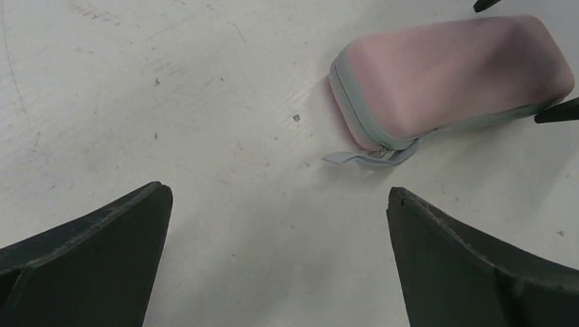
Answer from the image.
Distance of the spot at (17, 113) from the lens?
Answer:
I'd say 20.9 centimetres.
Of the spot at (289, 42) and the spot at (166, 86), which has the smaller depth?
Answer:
It's the spot at (166, 86).
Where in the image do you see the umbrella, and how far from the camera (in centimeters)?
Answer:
I can't spot any umbrella.
